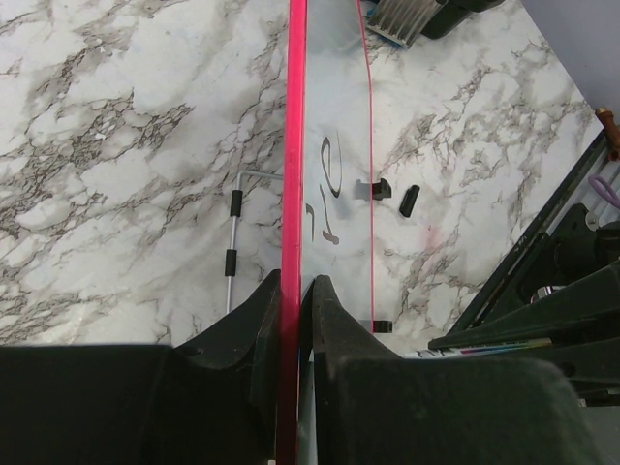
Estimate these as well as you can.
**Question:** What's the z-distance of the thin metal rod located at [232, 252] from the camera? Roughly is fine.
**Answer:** 37 cm

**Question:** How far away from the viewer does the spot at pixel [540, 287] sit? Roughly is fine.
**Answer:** 51 cm

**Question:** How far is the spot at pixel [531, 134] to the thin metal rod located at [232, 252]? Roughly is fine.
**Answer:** 48 cm

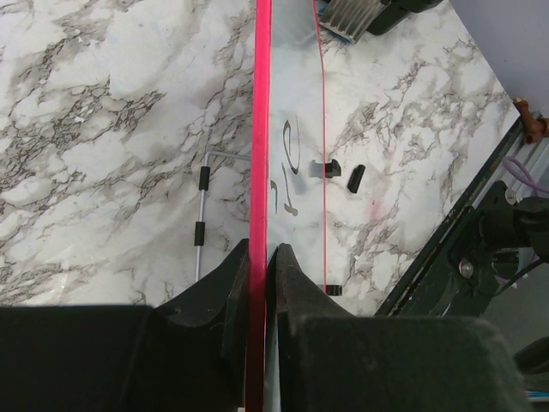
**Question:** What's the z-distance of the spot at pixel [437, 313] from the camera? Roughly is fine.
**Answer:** 49 cm

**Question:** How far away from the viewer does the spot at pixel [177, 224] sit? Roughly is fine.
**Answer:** 36 cm

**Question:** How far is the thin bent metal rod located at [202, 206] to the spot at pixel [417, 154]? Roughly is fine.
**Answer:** 35 cm

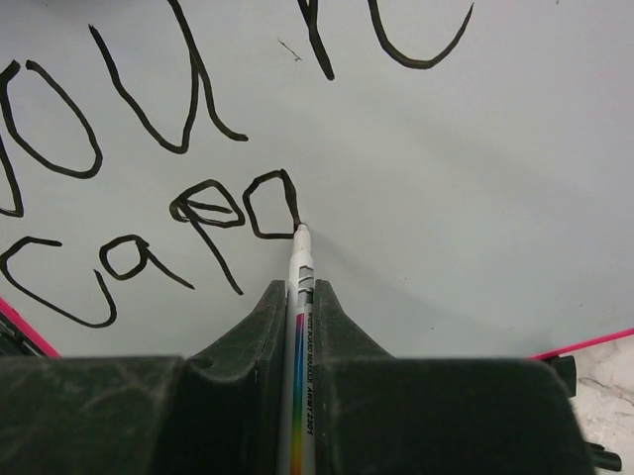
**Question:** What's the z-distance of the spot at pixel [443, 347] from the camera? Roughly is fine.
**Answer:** 24 cm

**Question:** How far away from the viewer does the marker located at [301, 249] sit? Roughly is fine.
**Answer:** 16 cm

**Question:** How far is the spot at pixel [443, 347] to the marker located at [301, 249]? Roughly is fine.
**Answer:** 13 cm

